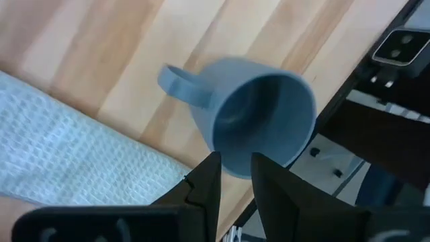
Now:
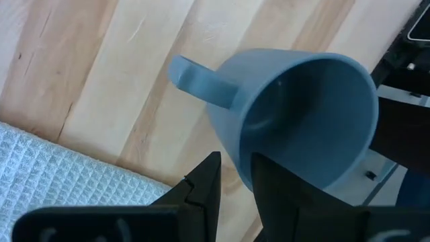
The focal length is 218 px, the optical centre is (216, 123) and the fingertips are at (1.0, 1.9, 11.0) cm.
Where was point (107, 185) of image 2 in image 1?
[131, 157]
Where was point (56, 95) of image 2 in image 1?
[98, 79]
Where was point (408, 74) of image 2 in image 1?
[371, 85]
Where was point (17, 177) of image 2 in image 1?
[60, 144]
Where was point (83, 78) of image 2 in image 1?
[122, 66]
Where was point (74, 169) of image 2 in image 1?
[107, 141]
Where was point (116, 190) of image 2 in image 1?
[138, 162]
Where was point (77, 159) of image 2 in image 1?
[110, 134]
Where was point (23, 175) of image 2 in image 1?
[66, 143]
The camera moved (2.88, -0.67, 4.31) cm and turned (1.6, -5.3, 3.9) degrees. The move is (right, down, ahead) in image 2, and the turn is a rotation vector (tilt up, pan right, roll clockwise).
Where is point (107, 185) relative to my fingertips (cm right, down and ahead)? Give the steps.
In image 1: (131, 157)
Lens distortion: small
With the camera's turn undone = (131, 157) rotated by (-1.6, 5.3, -3.9) degrees = (156, 167)
Parallax in x = 156 - 107 = 49 px
Pixels from centre = 156 - 216 = -60 px
Depth = (focal length * move right - pixels from centre * move ahead) / parallax = (218 * 2.88 - (-60) * 4.31) / 49 = (627.84 - (-258.6)) / 49 = 886.44 / 49 = 18.1 cm
Right of the camera: about -9.2 cm
Down from the camera: about 5.2 cm
From the fingertips = (right, down, depth) - fingertips = (-9.2, 5.2, 18.1) - (1.0, 1.9, 11.0) = (-10.2, 3.3, 7.1) cm
Is that point where the fingertips would close? no
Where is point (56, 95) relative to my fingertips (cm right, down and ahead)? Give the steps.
In image 1: (98, 79)
Lens distortion: small
With the camera's turn undone = (98, 79) rotated by (-1.6, 5.3, -3.9) degrees = (121, 94)
Parallax in x = 121 - 56 = 65 px
Pixels from centre = 121 - 216 = -95 px
Depth = (focal length * move right - pixels from centre * move ahead) / parallax = (218 * 2.88 - (-95) * 4.31) / 65 = (627.84 - (-409.45)) / 65 = 1037.29 / 65 = 16.0 cm
Right of the camera: about -11.9 cm
Down from the camera: about -2.0 cm
From the fingertips = (right, down, depth) - fingertips = (-11.9, -2.0, 16.0) - (1.0, 1.9, 11.0) = (-12.9, -3.9, 5.0) cm
Is that point where the fingertips would close? no
